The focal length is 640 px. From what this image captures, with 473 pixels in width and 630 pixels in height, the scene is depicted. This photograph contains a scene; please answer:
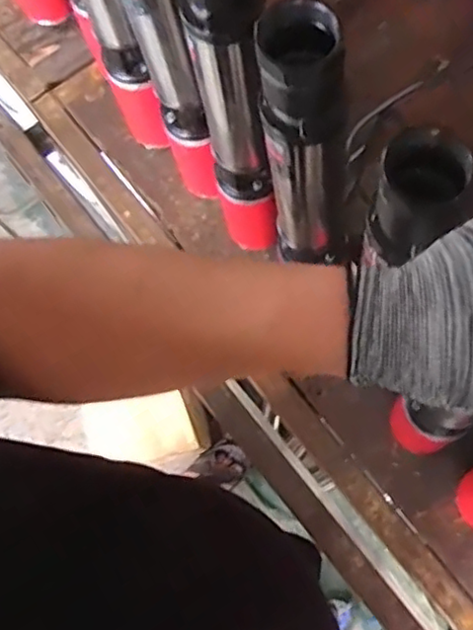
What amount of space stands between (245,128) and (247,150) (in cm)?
4.0

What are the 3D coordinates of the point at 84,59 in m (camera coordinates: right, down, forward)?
(-0.207, -0.356, 0.942)

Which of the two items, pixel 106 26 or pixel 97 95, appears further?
pixel 97 95

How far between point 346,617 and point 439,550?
802 millimetres

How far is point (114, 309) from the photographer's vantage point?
378 mm

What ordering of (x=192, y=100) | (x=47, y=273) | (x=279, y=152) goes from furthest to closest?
(x=192, y=100), (x=279, y=152), (x=47, y=273)

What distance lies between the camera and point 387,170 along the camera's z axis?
379 mm

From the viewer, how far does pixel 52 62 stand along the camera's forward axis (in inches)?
37.56

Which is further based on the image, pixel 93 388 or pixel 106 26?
pixel 106 26

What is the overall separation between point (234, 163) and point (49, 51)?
45.2 cm

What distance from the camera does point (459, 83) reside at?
881 millimetres

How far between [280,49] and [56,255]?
0.647 feet

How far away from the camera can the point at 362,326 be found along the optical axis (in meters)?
0.320

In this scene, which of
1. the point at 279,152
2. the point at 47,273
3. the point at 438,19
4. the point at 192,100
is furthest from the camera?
the point at 438,19

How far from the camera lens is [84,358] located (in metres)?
0.397

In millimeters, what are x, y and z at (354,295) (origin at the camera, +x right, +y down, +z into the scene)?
(62, -10, 326)

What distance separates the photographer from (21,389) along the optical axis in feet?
1.355

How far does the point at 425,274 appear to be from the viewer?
1.065 feet

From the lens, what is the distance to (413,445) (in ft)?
2.379

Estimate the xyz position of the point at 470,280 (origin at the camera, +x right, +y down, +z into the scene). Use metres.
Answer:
(0.115, -0.017, 0.301)

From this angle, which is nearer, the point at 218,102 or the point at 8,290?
the point at 8,290

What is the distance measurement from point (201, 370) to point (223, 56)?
26.5 centimetres

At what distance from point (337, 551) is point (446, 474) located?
156 millimetres
